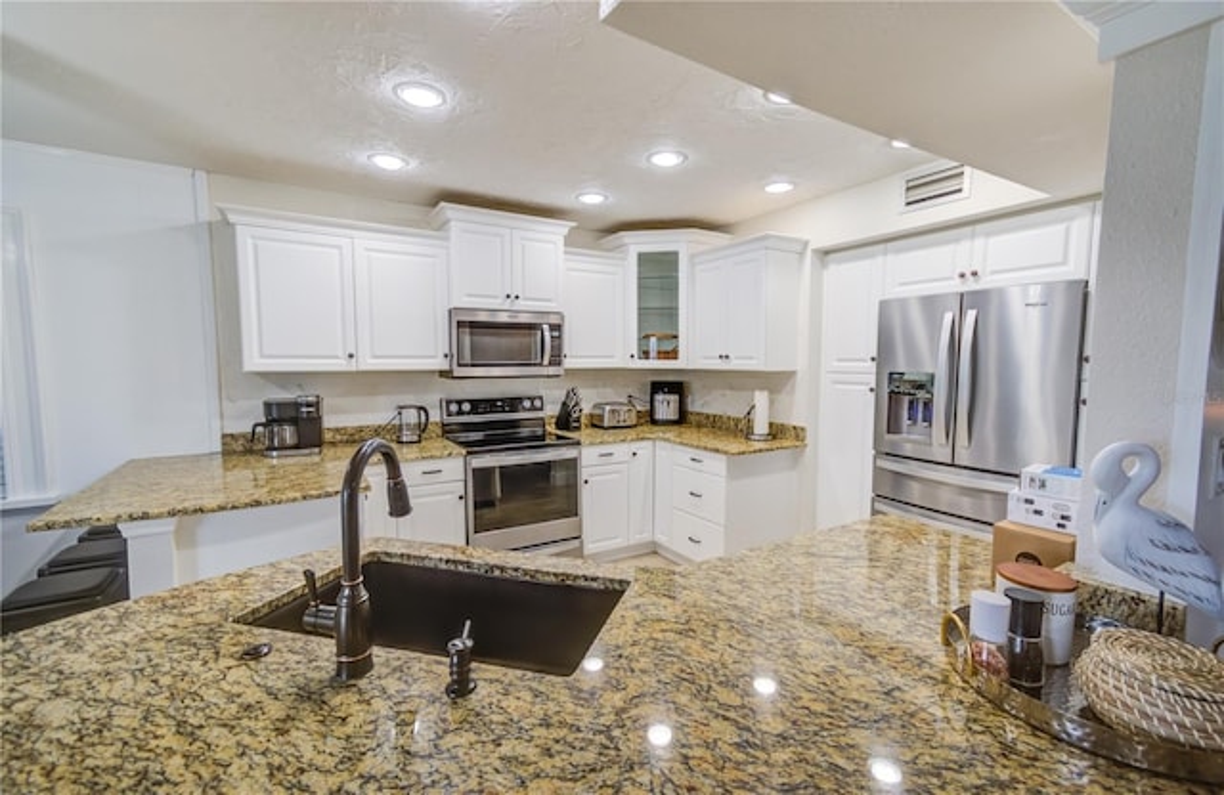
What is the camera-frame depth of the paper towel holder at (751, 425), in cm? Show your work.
Opposite edges: (754, 404), (754, 441)
True size across the line of sight ≈ 25.3 cm
Size in the image = 441 − 404 = 37 px
Focal length ≈ 510 px
Distance from the camera = focal length × true size / size in the image = 510 × 25.3 / 37 = 348.7 cm
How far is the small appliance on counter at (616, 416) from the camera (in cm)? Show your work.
Opposite edges: (589, 416), (637, 413)
True size across the line of sight ≈ 36.9 cm
Size in the image = √((637 − 589)² + (416 − 413)²) = 48 px
Distance from the camera = focal length × true size / size in the image = 510 × 36.9 / 48 = 392.1 cm
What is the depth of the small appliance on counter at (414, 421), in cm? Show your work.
Opposite edges: (412, 404), (412, 443)
True size across the line of sight ≈ 24.6 cm
Size in the image = 443 − 404 = 39 px
Distance from the camera = focal length × true size / size in the image = 510 × 24.6 / 39 = 321.7 cm
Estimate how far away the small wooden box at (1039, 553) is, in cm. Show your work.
Opposite edges: (991, 550), (1075, 550)
True size across the line of sight ≈ 18.6 cm
Size in the image = 1075 − 991 = 84 px
Distance from the camera = focal length × true size / size in the image = 510 × 18.6 / 84 = 112.9 cm
